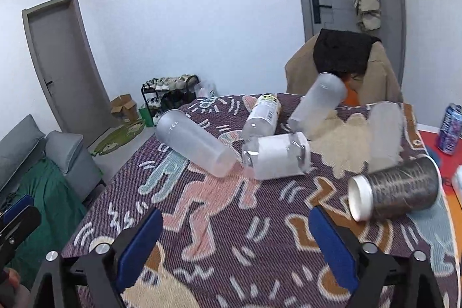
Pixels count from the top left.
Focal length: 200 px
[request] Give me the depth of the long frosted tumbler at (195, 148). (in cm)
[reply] 37.1 cm
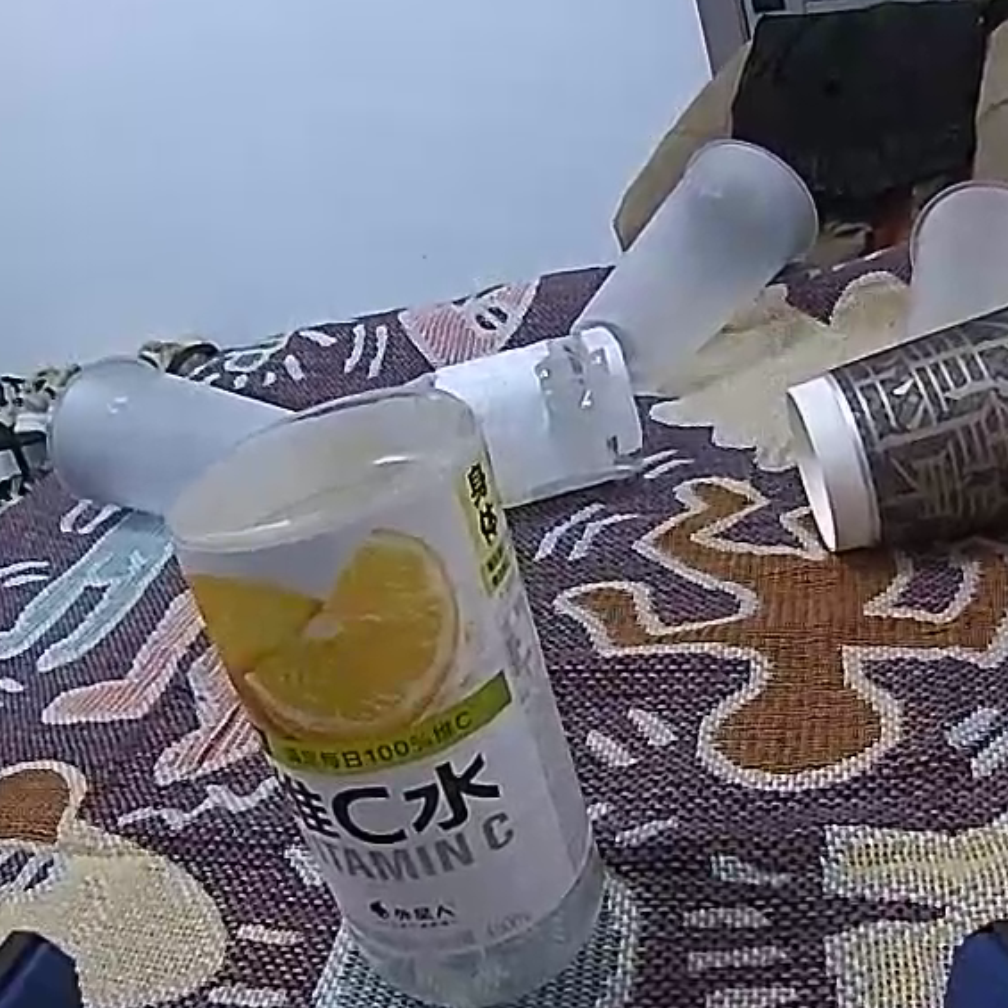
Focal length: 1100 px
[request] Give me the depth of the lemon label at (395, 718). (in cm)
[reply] 19.8 cm
